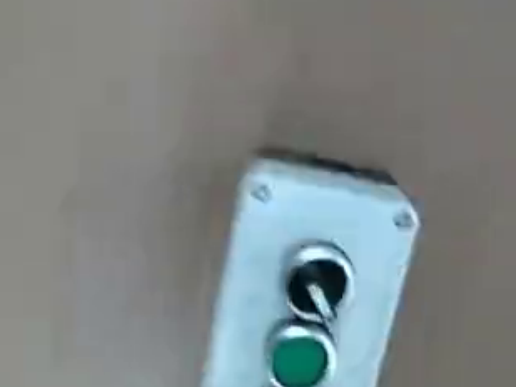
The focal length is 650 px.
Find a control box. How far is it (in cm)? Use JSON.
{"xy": [323, 231], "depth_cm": 25.2}
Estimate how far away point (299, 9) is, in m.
0.296
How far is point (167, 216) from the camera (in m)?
0.313
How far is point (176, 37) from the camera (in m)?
0.294
